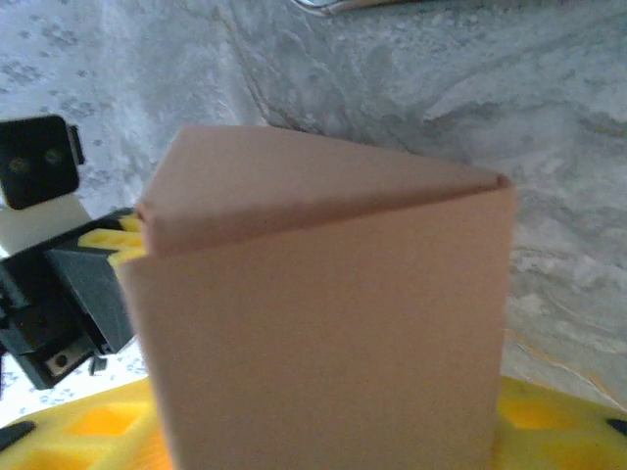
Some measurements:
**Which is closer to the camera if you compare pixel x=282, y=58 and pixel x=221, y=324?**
Pixel x=221, y=324

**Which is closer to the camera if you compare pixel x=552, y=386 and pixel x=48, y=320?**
Pixel x=552, y=386

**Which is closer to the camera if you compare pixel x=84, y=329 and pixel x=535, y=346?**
Pixel x=535, y=346

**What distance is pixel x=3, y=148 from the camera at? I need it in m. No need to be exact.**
0.17 metres

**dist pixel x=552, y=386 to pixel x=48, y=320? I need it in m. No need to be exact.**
0.21 metres

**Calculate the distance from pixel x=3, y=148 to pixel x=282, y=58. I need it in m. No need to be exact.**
0.13 metres

